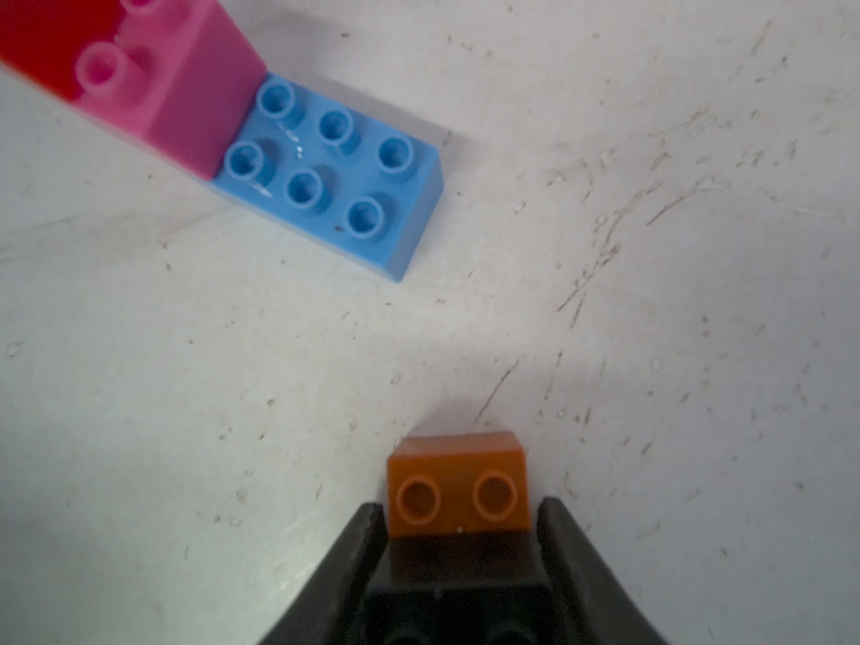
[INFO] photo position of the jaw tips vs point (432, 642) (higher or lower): higher
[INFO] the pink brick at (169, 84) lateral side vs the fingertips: left
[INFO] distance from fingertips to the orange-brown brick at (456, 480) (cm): 2.1
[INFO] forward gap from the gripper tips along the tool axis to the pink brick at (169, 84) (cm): 1.9
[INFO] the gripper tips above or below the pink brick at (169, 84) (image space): below
